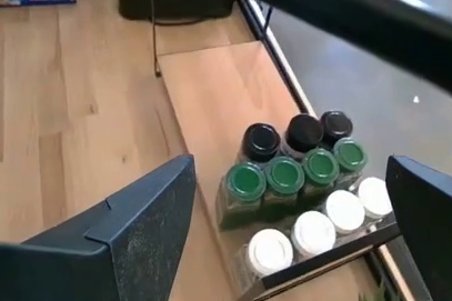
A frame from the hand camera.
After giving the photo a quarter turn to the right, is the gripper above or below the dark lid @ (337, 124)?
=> above
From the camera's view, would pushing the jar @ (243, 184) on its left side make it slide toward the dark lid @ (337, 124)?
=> yes
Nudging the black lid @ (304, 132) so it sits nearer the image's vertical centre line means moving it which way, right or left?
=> left
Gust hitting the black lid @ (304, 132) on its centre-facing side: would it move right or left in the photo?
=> right
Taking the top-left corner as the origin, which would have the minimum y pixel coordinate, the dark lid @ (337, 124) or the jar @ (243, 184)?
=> the dark lid
